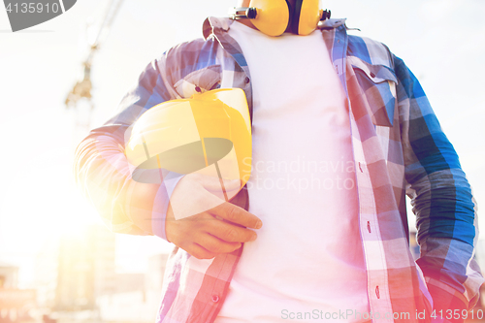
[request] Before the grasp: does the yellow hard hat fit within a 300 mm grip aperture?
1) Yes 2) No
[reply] 1
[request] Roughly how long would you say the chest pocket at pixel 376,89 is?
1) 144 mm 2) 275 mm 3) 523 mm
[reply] 1
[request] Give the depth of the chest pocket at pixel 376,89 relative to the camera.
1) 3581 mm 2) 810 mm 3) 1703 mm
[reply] 2
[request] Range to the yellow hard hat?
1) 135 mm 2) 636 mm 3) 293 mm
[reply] 2
